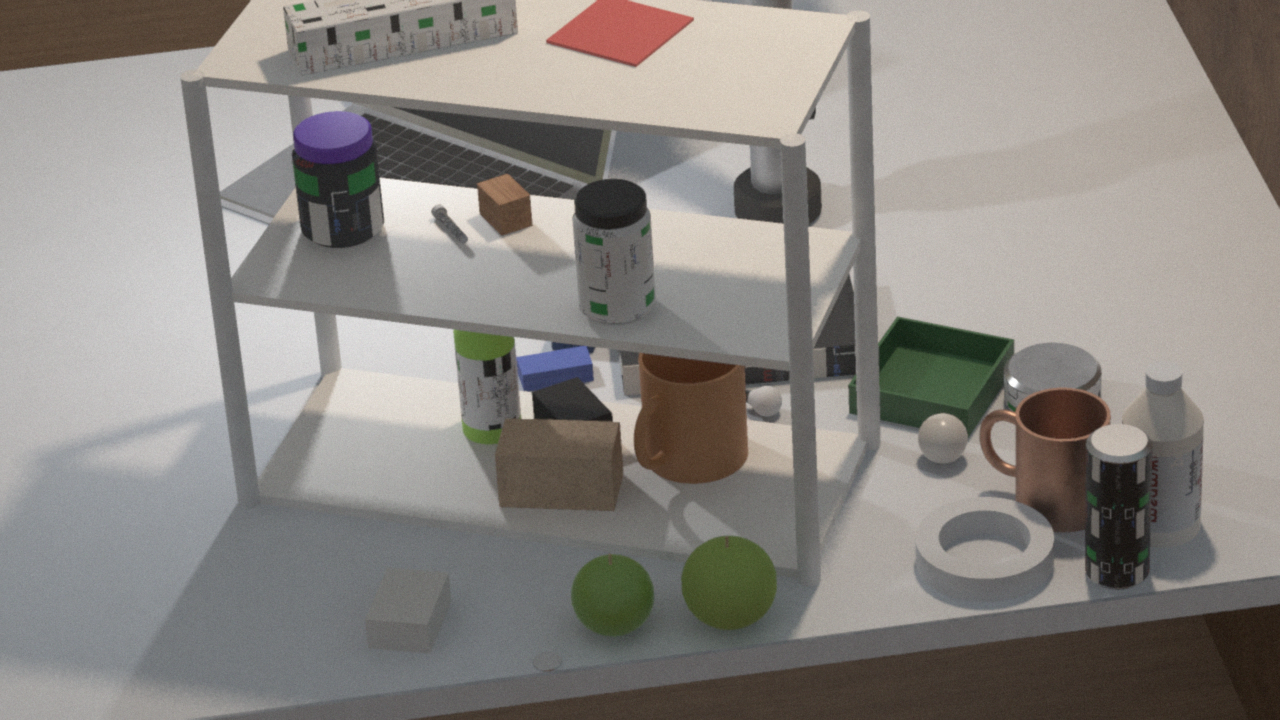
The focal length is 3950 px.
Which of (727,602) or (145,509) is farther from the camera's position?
(145,509)

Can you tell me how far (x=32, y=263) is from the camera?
3.75 metres

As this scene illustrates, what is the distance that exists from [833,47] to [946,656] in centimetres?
121.2

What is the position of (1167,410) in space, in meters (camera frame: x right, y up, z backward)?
(0.430, -0.041, -3.224)

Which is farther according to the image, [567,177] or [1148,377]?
[567,177]

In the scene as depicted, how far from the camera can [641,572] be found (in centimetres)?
320.3

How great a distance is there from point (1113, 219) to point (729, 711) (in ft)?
2.48

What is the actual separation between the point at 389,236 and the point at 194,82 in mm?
259

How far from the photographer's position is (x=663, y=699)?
4.18 metres

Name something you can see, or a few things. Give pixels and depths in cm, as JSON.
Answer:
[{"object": "box", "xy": [388, 28], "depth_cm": 316.6}, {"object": "bottle", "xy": [1171, 453], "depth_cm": 323.0}]

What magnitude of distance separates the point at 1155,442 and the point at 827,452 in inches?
12.48

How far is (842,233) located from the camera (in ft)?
10.87

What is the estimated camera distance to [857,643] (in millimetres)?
3216

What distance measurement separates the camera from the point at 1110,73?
12.945 ft

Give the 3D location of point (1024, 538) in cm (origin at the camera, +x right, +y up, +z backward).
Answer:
(32.0, -14.8, -328.9)

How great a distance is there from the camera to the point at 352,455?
344.3 centimetres

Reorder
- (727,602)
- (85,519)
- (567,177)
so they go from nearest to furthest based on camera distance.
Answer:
(727,602) < (85,519) < (567,177)

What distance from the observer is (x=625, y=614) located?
125.50 inches
